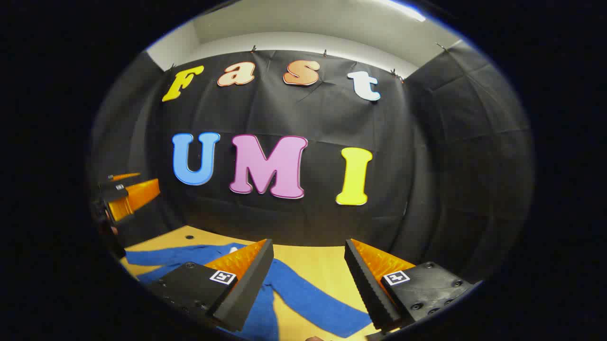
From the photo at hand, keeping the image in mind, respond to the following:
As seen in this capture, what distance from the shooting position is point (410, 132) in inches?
27.90

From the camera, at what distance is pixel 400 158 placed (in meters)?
0.703

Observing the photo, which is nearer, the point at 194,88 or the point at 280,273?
the point at 280,273

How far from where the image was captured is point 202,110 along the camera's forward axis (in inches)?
25.15

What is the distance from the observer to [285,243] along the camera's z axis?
0.740 m

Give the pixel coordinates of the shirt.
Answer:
(265, 322)

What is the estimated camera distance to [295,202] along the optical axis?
69.7cm

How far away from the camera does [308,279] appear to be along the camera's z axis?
1.381ft

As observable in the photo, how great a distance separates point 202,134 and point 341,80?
847 millimetres

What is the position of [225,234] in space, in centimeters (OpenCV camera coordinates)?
(-45.5, 39.0, 72.4)

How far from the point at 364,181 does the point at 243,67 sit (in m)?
1.043

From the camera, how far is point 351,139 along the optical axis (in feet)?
2.280

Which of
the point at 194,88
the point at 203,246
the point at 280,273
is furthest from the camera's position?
the point at 194,88

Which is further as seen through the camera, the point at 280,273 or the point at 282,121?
the point at 282,121

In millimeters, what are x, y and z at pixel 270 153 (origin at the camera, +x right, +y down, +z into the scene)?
(-157, -107, 669)

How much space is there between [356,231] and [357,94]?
2.805 feet

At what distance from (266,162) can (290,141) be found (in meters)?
0.152

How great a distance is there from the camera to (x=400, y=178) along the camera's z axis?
27.55 inches
